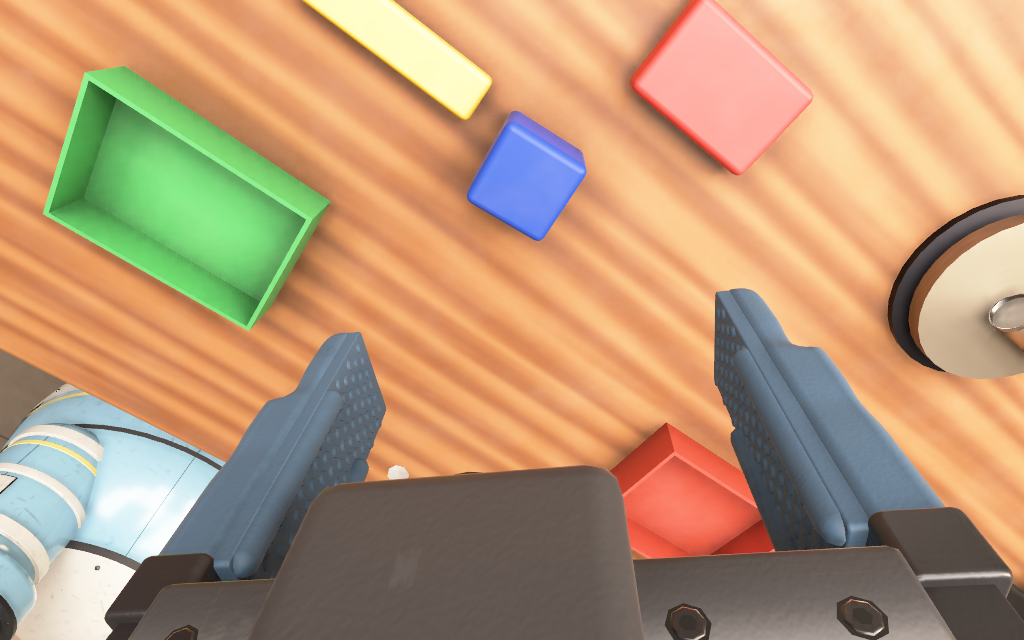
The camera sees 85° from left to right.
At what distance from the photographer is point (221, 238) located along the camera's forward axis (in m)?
0.407

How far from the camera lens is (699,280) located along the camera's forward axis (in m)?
0.405

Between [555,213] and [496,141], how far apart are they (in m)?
0.054

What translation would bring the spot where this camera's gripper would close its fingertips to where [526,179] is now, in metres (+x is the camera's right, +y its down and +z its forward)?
(0.001, -0.092, 0.173)

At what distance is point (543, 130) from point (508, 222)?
0.197ft

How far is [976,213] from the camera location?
1.196 feet

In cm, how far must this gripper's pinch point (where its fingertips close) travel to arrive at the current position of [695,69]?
24.0

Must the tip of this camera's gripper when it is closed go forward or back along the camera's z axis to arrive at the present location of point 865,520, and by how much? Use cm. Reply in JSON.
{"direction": "back", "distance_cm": 7.7}

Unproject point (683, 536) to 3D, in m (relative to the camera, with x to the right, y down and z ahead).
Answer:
(0.162, 0.204, 0.533)

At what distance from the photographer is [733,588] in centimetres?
6.4

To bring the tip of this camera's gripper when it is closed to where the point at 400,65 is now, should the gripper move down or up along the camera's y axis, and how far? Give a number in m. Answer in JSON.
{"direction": "up", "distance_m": 0.160}

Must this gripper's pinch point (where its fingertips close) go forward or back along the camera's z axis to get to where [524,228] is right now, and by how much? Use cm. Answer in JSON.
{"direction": "forward", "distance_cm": 18.8}

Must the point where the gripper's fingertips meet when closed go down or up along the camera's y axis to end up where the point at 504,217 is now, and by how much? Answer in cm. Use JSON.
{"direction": "up", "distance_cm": 7.2}

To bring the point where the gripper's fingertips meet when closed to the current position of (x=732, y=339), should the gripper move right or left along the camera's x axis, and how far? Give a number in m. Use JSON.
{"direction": "right", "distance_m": 0.045}

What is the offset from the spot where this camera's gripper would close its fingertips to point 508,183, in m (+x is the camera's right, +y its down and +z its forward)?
(-0.009, -0.090, 0.175)

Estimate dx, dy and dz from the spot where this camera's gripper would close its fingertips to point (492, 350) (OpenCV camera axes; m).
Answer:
(-0.023, 0.014, 0.287)

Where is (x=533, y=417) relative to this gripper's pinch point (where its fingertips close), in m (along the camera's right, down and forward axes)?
(0.011, 0.072, 0.318)

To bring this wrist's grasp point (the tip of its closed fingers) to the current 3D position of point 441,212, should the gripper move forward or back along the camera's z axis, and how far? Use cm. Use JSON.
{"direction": "forward", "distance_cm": 23.3}

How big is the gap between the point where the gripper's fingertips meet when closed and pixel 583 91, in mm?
245

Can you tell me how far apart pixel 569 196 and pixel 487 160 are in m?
0.053
